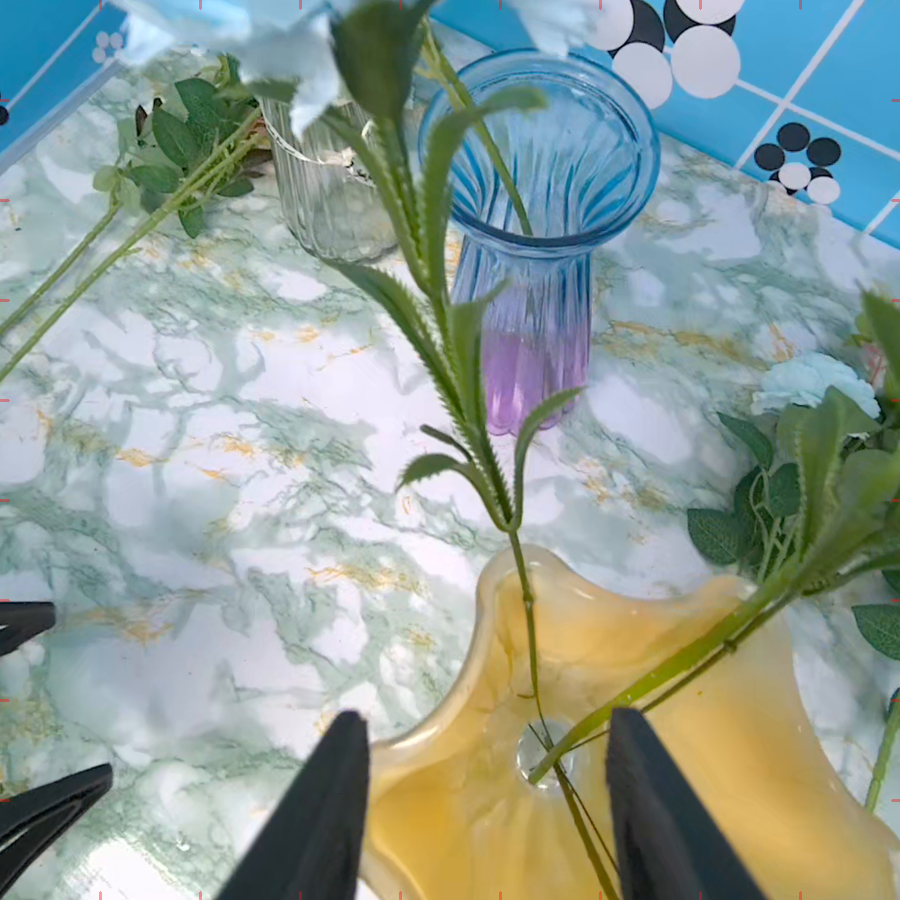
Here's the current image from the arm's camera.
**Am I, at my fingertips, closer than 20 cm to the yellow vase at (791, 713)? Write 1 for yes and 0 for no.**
1

